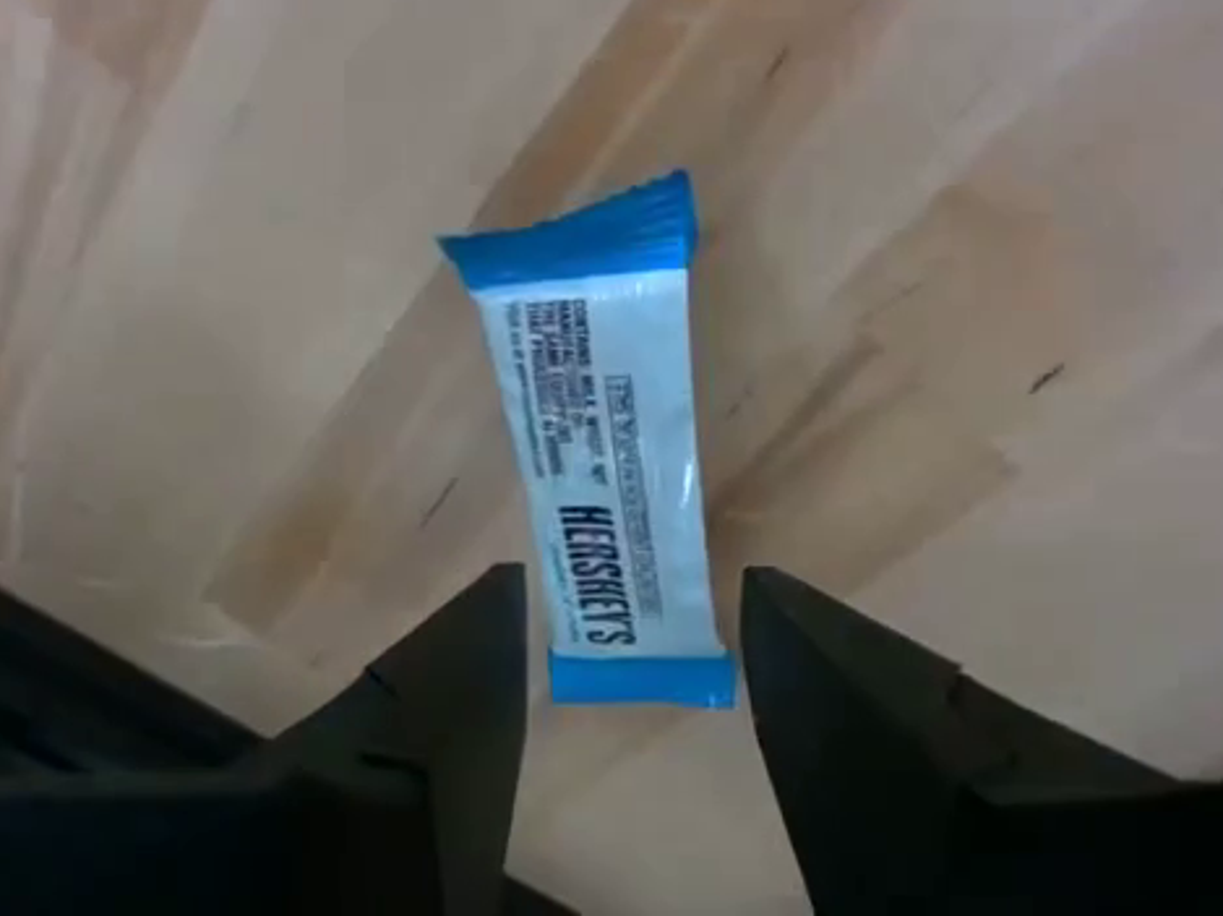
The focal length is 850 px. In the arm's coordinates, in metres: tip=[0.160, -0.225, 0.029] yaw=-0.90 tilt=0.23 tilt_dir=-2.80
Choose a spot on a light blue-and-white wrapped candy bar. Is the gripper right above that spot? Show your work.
Light blue-and-white wrapped candy bar: pixel (606, 447)
Going straight down, the gripper lands at: (638, 512)
Error right in the image ≈ -0.005 m
Error up in the image ≈ 0.012 m
Image right, in the arm's axes = (cos(yaw), sin(yaw)) = (cos(-0.90), sin(-0.90)) = (0.622, -0.783)
Image up, in the arm's axes = (-sin(yaw), cos(yaw)) = (0.783, 0.622)
Move = error right * image right + error up * image up = -0.005 * (0.622, -0.783) + 0.012 * (0.783, 0.622) = (0.006, 0.011) m
New position = tip + move = (0.160, -0.225) + (0.006, 0.011) = (0.166, -0.214) m
Distance to move = sqrt(0.006^2 + 0.011^2) = 0.013 m
Lined up (within 0.02 m)? 0.013 < 0.02, so yes
